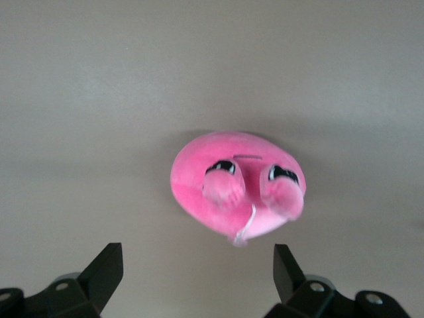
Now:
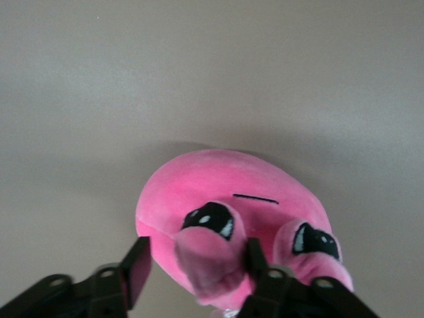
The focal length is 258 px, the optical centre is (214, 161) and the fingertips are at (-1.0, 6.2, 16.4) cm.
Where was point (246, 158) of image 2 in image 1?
[241, 134]
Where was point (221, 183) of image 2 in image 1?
[225, 149]
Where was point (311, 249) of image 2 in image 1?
[277, 175]
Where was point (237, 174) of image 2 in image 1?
[235, 143]
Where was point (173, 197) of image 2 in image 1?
[196, 162]
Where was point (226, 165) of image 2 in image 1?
[227, 139]
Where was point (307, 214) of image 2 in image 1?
[281, 163]
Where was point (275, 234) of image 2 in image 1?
[260, 174]
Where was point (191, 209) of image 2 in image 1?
[208, 166]
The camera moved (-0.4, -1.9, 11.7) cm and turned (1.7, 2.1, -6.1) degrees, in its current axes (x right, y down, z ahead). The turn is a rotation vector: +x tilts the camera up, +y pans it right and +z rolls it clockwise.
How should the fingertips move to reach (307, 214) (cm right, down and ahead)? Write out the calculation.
In image 1: (281, 163)
Lens distortion: small
Without the rotation = (281, 163) rotated by (-1.7, -2.1, 6.1) degrees = (270, 177)
Parallax in x = 270 - 307 = -37 px
Pixels from centre = 270 - 214 = 56 px
Depth = (focal length * move right - pixels from centre * move ahead) / parallax = (258 * (-0.4) - 56 * 11.7) / (-37) = (-103.2 - 655.2) / (-37) = -758.4 / (-37) = 20.5 cm
Right of the camera = (x - centre x) * depth / focal length = (307 - 214) * 20.5 / 258 = 7.4 cm
Down from the camera = (y - centre y) * depth / focal length = (214 - 161) * 20.5 / 258 = 4.2 cm
From the fingertips = (right, down, depth) - fingertips = (7.4, 4.2, 20.5) - (-1.0, 6.2, 16.4) = (8.4, -2.0, 4.1) cm
Between the fingers? no
